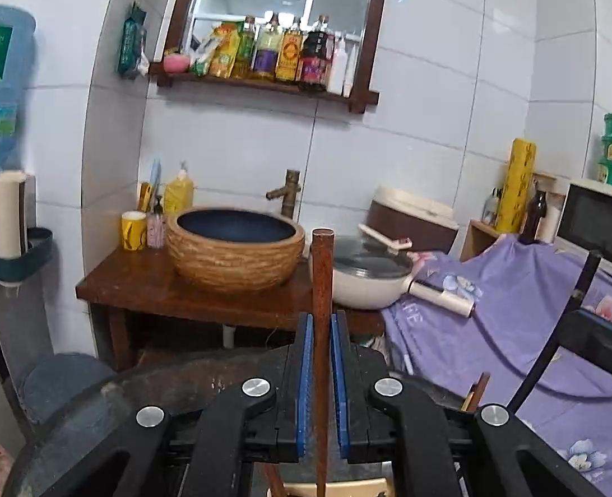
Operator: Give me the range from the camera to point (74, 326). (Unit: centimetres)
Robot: Depth: 82.3 cm.
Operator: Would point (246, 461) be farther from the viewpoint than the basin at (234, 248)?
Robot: Nope
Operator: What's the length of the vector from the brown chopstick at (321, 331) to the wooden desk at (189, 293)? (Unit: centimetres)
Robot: They're about 76.5 cm apart.
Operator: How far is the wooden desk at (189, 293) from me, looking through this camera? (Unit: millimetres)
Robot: The wooden desk at (189, 293) sits about 820 mm away.
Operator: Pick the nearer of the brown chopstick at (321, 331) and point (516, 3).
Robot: The brown chopstick at (321, 331) is closest.
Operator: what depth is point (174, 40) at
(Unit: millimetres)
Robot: I'd estimate 937 mm.
